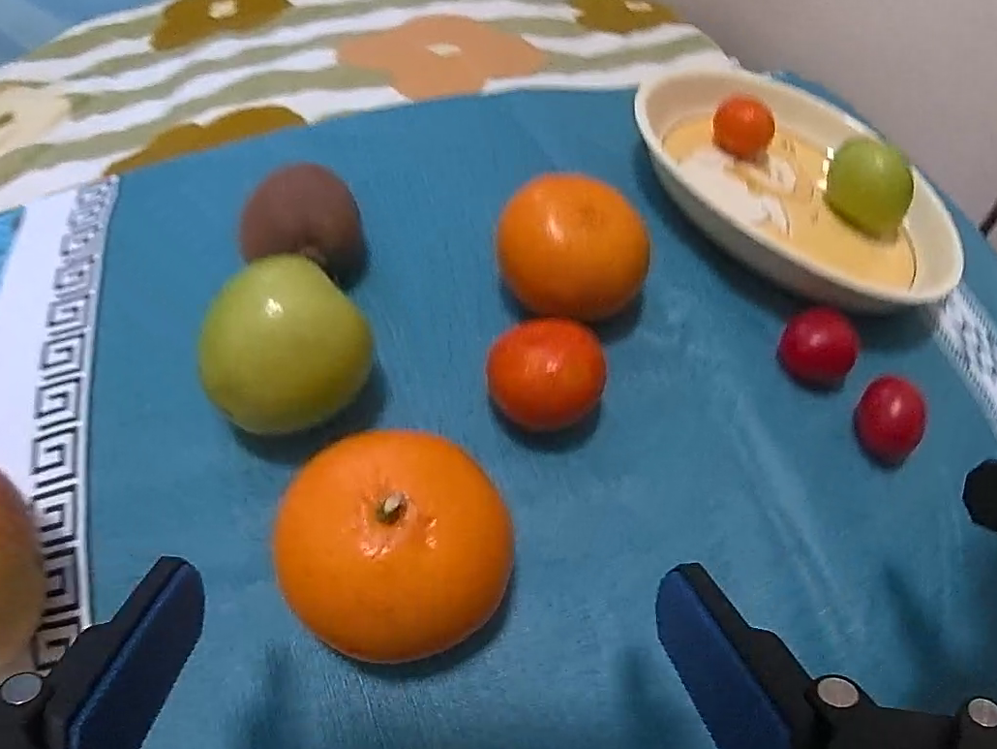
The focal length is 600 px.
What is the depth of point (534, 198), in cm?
20.1
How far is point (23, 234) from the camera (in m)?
0.264
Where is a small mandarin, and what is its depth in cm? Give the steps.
Location: (546, 373)
Edge pixels: (486, 379), (606, 372)
Apparent span = √((606 − 486)² + (379 − 372)²) = 120 px
Physical span ≈ 3.7 cm
Depth = focal length × physical span / apparent span = 600 × 3.7 / 120 = 18.5 cm
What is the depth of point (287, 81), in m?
0.685
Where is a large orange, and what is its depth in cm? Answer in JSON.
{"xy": [394, 546], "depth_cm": 12.8}
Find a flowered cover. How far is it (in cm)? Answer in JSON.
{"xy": [438, 51], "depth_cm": 73.7}
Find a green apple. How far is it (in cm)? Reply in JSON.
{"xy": [285, 344], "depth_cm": 16.5}
